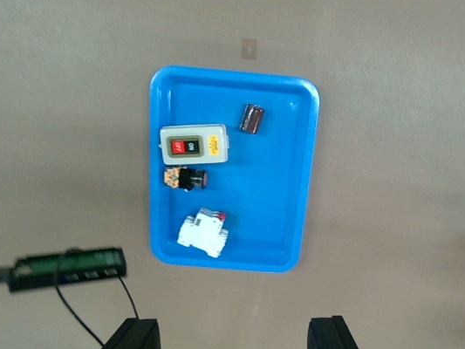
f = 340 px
Operator: Tell me the distance from the camera to the yellow label. Measure in mm.
Robot: 518 mm
Operator: Teleop here, how wide is the blue tray so I can set the jaws? Measure in mm.
Robot: 263 mm
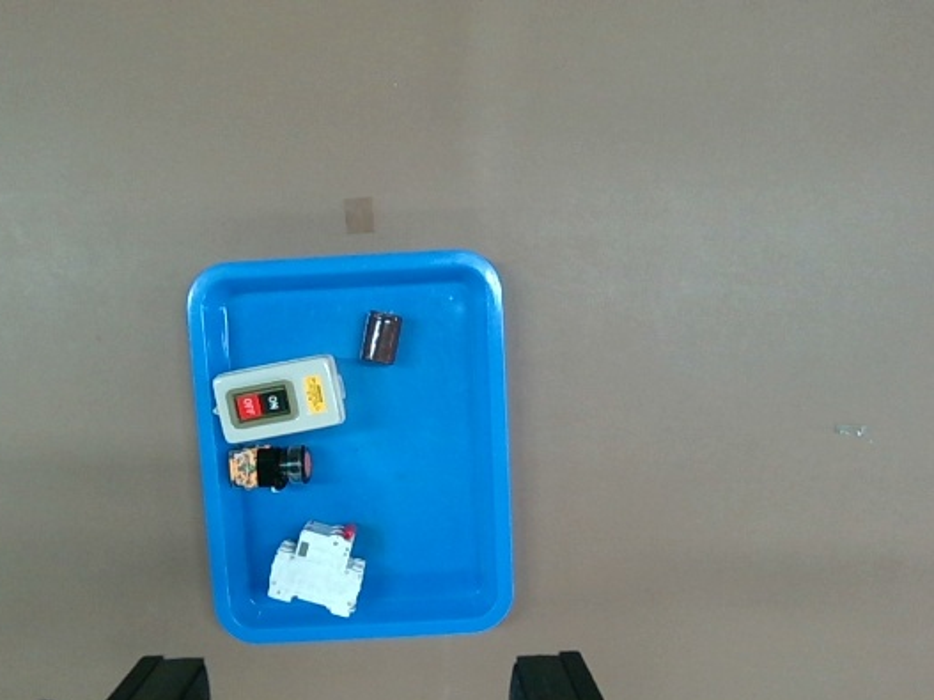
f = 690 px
Operator: Tell me the distance from the camera to the yellow label. Measure in mm.
Robot: 557 mm
